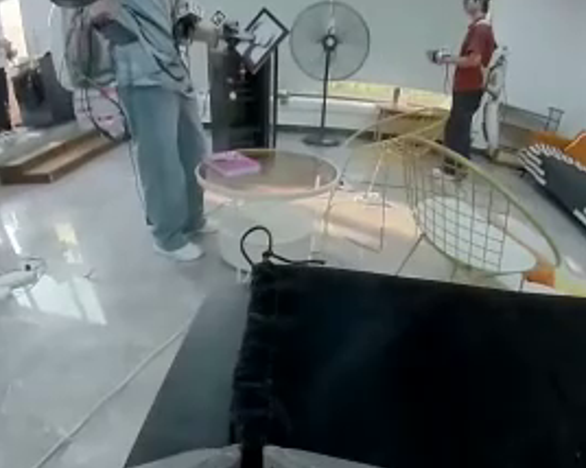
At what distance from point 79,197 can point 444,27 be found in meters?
4.03

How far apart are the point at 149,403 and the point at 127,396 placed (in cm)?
8.4

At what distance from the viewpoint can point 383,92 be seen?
3.80 metres

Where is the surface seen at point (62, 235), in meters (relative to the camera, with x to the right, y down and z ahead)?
(-1.413, -0.034, 1.766)

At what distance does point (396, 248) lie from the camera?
177.5 cm

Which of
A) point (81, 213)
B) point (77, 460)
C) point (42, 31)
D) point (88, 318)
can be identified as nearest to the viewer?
point (77, 460)

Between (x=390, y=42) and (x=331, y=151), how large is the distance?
5.095 feet

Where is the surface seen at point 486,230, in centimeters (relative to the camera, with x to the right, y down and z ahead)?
(63.9, -2.6, 103.4)

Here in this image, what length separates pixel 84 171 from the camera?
9.007 feet

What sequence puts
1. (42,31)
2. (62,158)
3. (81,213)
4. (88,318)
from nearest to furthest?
(88,318), (81,213), (62,158), (42,31)

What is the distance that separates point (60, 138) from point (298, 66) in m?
2.67

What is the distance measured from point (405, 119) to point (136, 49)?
3.09 m

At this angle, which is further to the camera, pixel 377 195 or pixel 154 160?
pixel 377 195

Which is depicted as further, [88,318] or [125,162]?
[125,162]

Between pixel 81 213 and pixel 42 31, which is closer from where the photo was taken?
pixel 81 213

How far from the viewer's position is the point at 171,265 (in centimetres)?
153.5

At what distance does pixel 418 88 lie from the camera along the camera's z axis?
3715 millimetres

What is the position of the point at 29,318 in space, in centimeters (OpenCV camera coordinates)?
(-115.2, 33.5, 115.2)

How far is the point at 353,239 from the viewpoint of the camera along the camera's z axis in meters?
1.82

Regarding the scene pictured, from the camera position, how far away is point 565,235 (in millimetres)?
2139

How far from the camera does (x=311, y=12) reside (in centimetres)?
313.5

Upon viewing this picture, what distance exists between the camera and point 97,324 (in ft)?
3.82

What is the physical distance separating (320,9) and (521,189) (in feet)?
8.44
